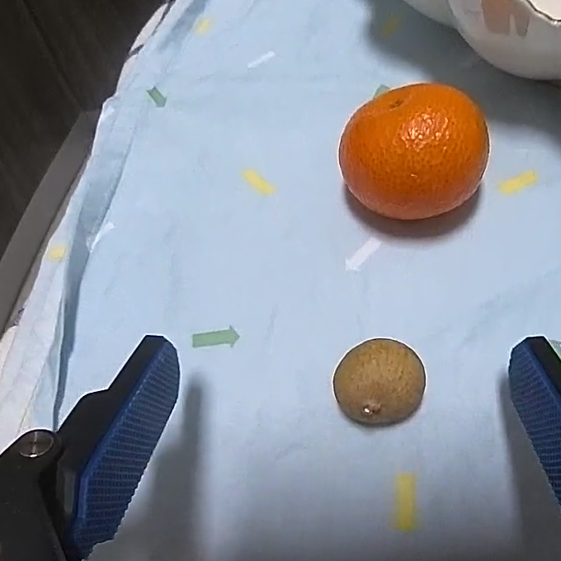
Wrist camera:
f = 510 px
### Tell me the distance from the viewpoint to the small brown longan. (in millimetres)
118 mm

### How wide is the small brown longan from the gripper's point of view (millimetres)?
23 mm

